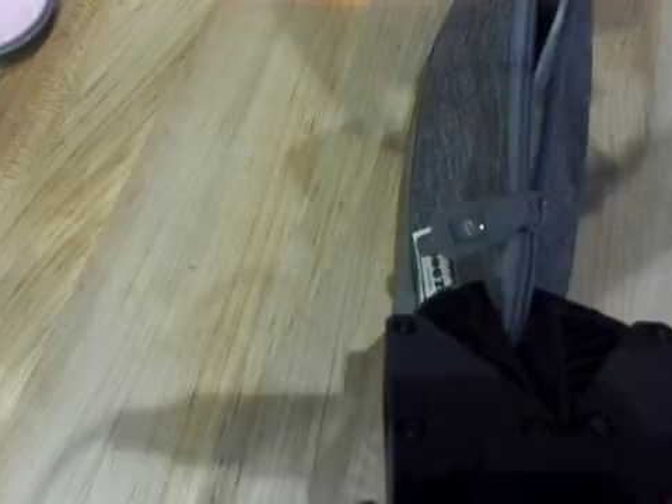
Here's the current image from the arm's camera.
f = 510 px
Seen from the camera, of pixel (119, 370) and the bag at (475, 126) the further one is pixel (119, 370).
